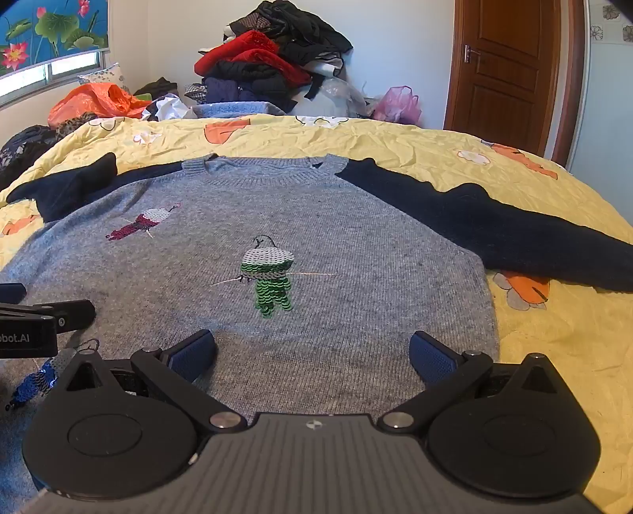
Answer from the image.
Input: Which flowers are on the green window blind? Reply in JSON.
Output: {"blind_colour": "blue", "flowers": "pink, lotus-like", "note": "The blind's background is blue, not green."}
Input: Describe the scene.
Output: A sweater with a grey body and dark sleeves is spread out on a bed with a patterned yellow cover. Clothes and bags are piled at the far side, near a window and a closed door. Black gripper parts fill the bottom of the view.
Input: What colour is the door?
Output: Brown
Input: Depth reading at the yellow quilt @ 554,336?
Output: ~13.5cm
